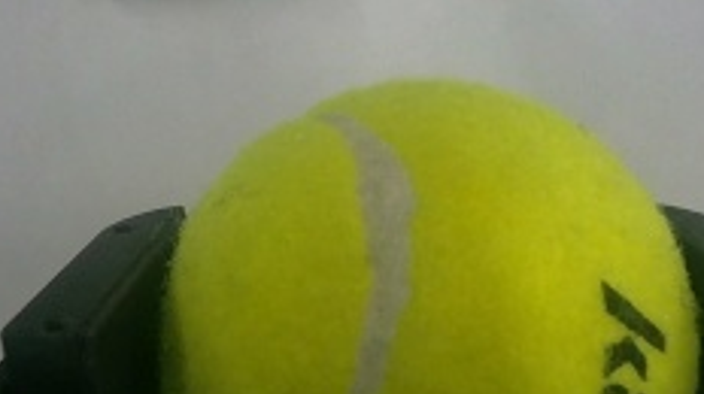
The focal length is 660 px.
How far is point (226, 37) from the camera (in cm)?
14.5
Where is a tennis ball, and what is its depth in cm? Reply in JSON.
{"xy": [432, 337], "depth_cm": 6.4}
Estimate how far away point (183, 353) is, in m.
0.08
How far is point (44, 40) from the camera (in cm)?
14.6
